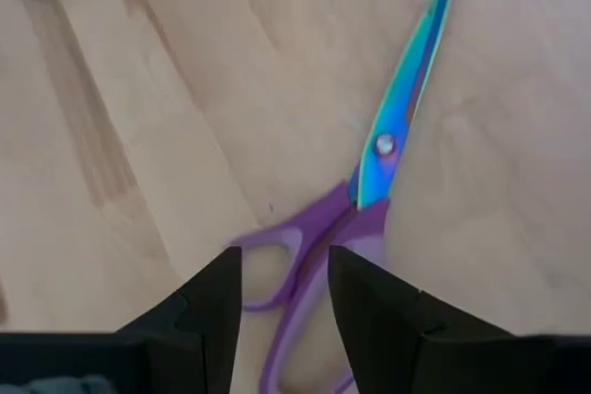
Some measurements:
1. With a tolerance of 5 cm, is the gripper pointed at the purple-handled scissors @ (337,236)? Yes or no?
yes
2. How much further along its pointing direction must the tool tip go to reach the level of the purple-handled scissors @ (337,236), in cm?
4.2 cm
